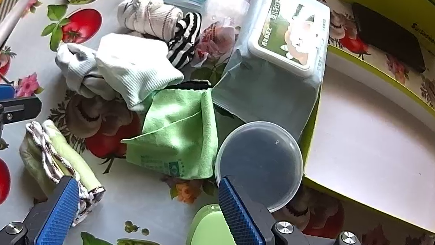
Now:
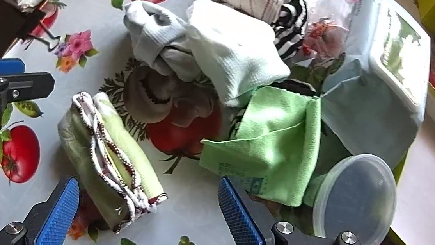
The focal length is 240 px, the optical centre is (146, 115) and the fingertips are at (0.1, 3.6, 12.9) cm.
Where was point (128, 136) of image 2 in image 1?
[70, 148]
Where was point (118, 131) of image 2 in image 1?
[61, 145]
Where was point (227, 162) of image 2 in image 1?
[146, 155]
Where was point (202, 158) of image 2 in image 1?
[128, 155]
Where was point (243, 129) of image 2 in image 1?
[146, 125]
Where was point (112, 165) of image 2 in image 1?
[58, 169]
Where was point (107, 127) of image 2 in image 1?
[53, 144]
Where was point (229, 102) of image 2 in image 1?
[134, 108]
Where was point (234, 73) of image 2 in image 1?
[132, 85]
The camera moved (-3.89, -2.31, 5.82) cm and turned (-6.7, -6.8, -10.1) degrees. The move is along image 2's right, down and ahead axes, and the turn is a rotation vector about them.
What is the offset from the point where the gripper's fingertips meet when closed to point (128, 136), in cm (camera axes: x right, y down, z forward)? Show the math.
Match in image 1: (70, 148)
Lens distortion: too large to triangulate
Depth ~ 19.0 cm
Right of the camera = (x - centre x) * depth / focal length = (128 - 146) * 19.0 / 240 = -1.4 cm
Down from the camera = (y - centre y) * depth / focal length = (136 - 115) * 19.0 / 240 = 1.7 cm
From the fingertips = (right, down, depth) - fingertips = (-1.4, 1.7, 19.0) - (0.1, 3.6, 12.9) = (-1.5, -1.9, 6.1) cm
Between the fingers? no
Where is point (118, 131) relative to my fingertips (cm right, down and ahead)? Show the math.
Match in image 1: (61, 145)
Lens distortion: too large to triangulate
Depth ~ 19.1 cm
Right of the camera = (x - centre x) * depth / focal length = (118 - 146) * 19.1 / 240 = -2.2 cm
Down from the camera = (y - centre y) * depth / focal length = (131 - 115) * 19.1 / 240 = 1.3 cm
From the fingertips = (right, down, depth) - fingertips = (-2.2, 1.3, 19.1) - (0.1, 3.6, 12.9) = (-2.3, -2.3, 6.2) cm
Between the fingers? no
